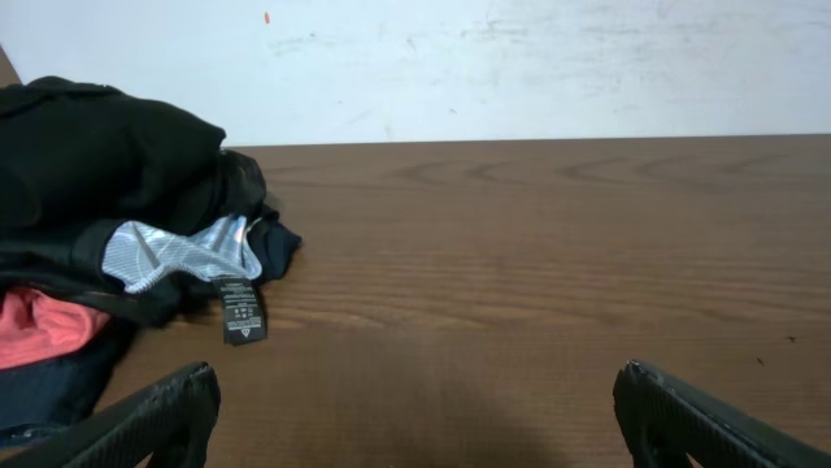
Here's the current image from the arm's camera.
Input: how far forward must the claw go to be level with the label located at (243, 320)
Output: Looks like 172 mm.
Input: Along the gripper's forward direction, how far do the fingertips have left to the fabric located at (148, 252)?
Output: That'd be 174 mm.
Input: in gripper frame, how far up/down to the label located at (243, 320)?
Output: For the arm to point straight at the label located at (243, 320), its up/down shift in the gripper's own frame is 115 mm down.
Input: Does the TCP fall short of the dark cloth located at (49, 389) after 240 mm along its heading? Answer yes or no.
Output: No
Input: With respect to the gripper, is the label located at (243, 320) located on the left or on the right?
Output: From what I can see, left.
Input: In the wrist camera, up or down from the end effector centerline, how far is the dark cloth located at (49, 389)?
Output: It's 121 mm down.
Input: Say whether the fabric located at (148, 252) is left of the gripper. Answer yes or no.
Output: Yes
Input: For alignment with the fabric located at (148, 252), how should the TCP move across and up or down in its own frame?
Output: It's 180 mm left and 62 mm down in the gripper's frame.
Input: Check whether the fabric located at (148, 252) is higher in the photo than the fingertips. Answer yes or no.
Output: Yes.
